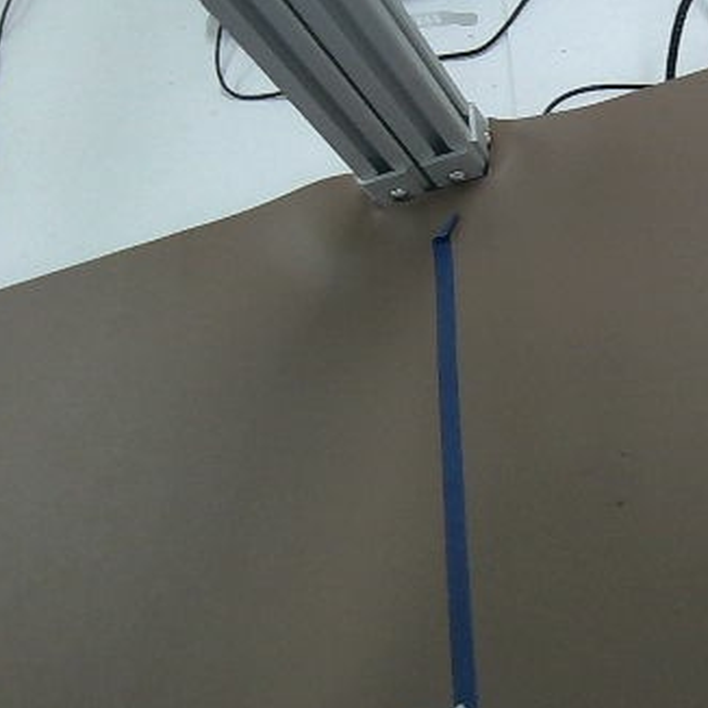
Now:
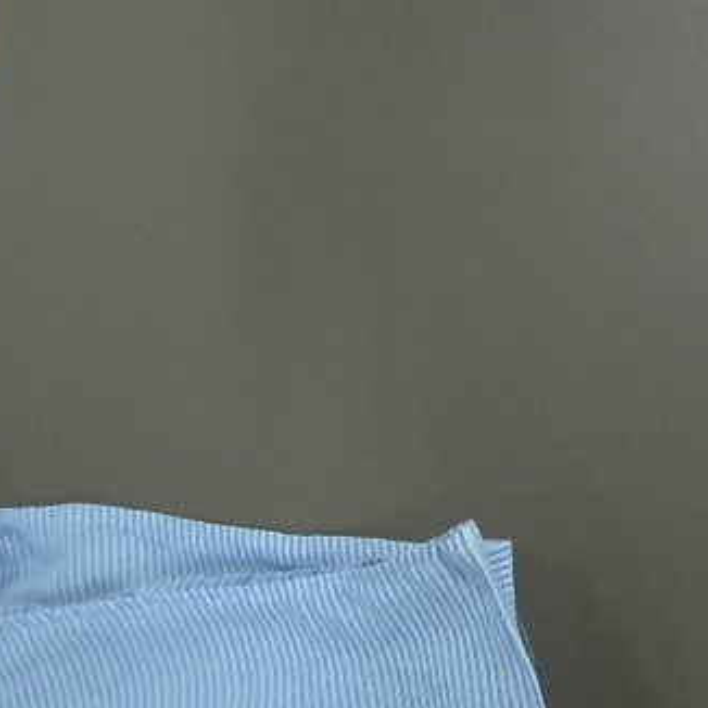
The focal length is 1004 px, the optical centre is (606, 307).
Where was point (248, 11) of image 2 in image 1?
[676, 311]
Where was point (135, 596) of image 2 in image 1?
out of view
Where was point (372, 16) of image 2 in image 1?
out of view
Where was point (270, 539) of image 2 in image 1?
out of view
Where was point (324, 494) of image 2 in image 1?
out of view
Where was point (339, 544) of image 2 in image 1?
out of view
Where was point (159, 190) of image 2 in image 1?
[634, 468]
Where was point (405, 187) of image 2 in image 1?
out of view
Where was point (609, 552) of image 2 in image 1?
out of view
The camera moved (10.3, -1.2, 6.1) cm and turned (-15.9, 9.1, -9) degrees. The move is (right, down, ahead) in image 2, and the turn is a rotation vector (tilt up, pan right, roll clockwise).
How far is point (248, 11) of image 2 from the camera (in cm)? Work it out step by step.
Match in image 1: (676, 311)
Lens distortion: small
Corrected for the turn = (676, 311) rotated by (15.9, -9.1, 9) degrees = (537, 24)
Disparity in x = 537 - 248 = 289 px
Pixels from centre = 537 - 606 = -69 px
Depth = (focal length · move right - pixels from centre · move ahead) / disparity = (1004 · 10.3 - (-69) · 6.1) / 289 = (10341.2 - (-420.9)) / 289 = 10762.1 / 289 = 37.2 cm
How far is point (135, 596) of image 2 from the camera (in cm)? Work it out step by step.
Match in image 1: out of view, so can't triangulate
Depth by eye ≈ 31.6 cm
